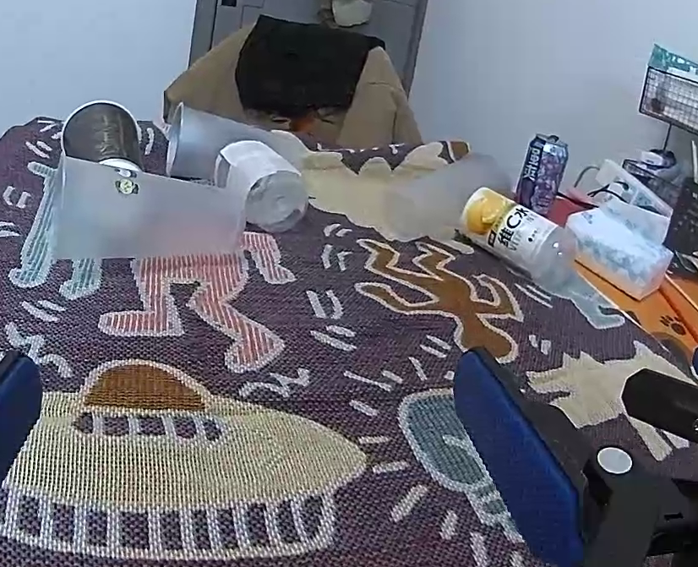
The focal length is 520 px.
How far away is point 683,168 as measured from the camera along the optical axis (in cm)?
82.4

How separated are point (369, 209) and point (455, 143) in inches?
10.25

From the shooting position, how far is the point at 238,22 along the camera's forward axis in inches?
65.59

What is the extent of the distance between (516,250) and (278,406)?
333 millimetres

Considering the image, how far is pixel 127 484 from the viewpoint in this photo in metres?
0.227

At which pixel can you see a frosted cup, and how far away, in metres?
(143, 218), 0.373 metres

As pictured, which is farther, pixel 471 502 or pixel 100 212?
pixel 100 212

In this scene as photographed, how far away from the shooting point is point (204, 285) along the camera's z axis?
15.56 inches

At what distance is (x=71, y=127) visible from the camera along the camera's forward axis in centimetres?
46.0

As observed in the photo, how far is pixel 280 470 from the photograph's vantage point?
0.265 meters

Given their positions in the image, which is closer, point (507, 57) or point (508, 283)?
point (508, 283)

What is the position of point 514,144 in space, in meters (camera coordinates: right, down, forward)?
(0.521, -0.404, 1.508)

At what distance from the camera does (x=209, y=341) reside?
0.336 meters

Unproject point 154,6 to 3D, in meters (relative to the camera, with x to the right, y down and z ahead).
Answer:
(-0.655, -0.963, 1.532)

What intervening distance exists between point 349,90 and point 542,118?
63.3cm

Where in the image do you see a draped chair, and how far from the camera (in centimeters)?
(297,79), 110.9 centimeters

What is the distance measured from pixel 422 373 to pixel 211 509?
185 mm

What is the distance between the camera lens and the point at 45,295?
327mm

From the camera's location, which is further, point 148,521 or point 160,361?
point 160,361
